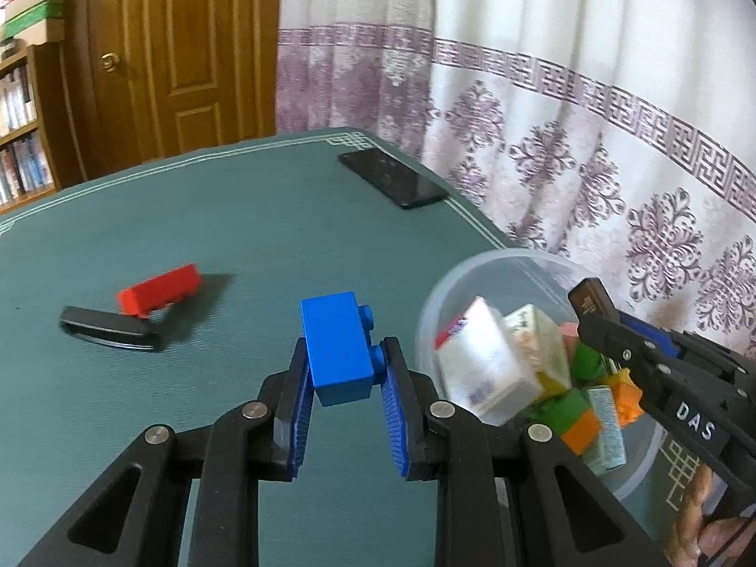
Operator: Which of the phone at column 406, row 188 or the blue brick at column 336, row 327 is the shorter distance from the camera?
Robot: the blue brick
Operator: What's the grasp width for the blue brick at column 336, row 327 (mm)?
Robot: 19 millimeters
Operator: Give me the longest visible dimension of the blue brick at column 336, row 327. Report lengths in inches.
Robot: 1.4 inches
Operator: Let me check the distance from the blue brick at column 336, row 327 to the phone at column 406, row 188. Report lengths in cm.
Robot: 33.3 centimeters
